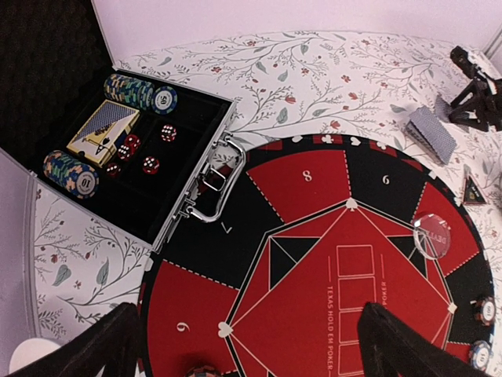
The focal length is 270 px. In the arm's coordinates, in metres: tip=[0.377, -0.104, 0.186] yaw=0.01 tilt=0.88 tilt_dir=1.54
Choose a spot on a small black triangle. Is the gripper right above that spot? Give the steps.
Small black triangle: at (296, 247)
Where the gripper would land: (241, 309)
Offset right in the picture ≈ 0.061 m
Offset up in the picture ≈ 0.065 m
Picture right, in the arm's axes = (cos(yaw), sin(yaw)) = (cos(0.01), sin(0.01)) = (1.000, 0.010)
Picture up, in the arm's axes = (-sin(yaw), cos(yaw)) = (-0.010, 1.000)
Move = offset right × picture right + offset up × picture up = 0.061 × (1.000, 0.010) + 0.065 × (-0.010, 1.000) = (0.060, 0.066) m
Target = tip + move = (0.377, -0.104) + (0.060, 0.066) = (0.437, -0.038) m
Length of the move = √(0.060² + 0.066²) = 0.089 m
Lined up (within 0.02 m)? 0.089 ≥ 0.02, so no
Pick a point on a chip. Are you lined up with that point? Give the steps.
Chip: at (165, 101)
Where the gripper would land: (241, 309)
Offset right in the picture ≈ -0.105 m
Offset up in the picture ≈ 0.251 m
Picture right, in the arm's axes = (cos(yaw), sin(yaw)) = (cos(0.01), sin(0.01)) = (1.000, 0.010)
Picture up, in the arm's axes = (-sin(yaw), cos(yaw)) = (-0.010, 1.000)
Move = offset right × picture right + offset up × picture up = -0.105 × (1.000, 0.010) + 0.251 × (-0.010, 1.000) = (-0.108, 0.250) m
Target = tip + move = (0.377, -0.104) + (-0.108, 0.250) = (0.269, 0.146) m
Length of the move = √((-0.108)² + 0.250²) = 0.272 m
Lined up (within 0.02 m)? 0.272 ≥ 0.02, so no
